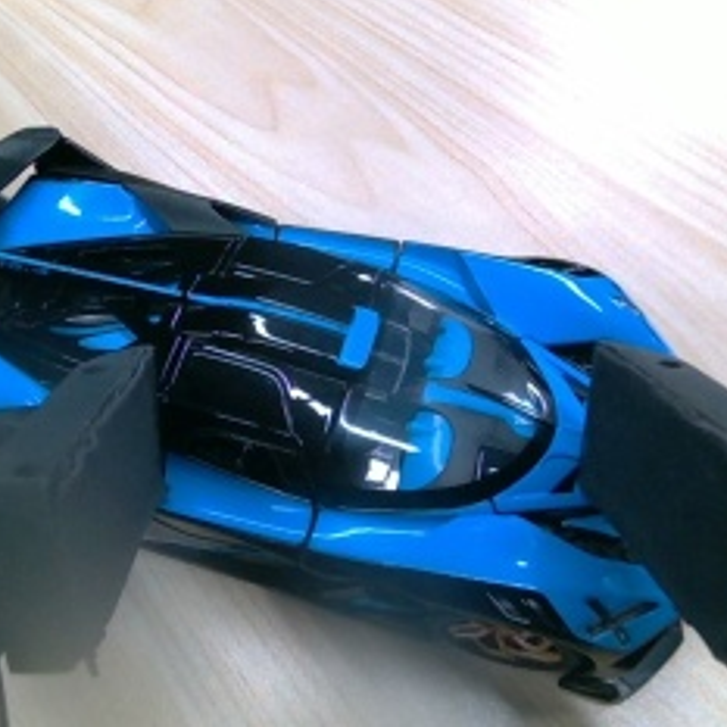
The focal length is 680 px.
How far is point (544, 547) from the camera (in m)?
0.096
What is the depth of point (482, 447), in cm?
10.4
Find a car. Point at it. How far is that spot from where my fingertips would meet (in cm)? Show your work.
Where the fingertips would meet: pixel (364, 391), depth ≈ 11.2 cm
Car: pixel (372, 360), depth ≈ 10.3 cm
Forward = object depth − fingertip depth = 10.3 − 11.2 = -0.9 cm
Right of the fingertips ≈ 0.1 cm
Down from the fingertips ≈ -0.5 cm
Distance = √(forward² + right² + down²) = √((-0.9)² + 0.1² + (-0.5)²) = 1.0 cm
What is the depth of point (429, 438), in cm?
10.4
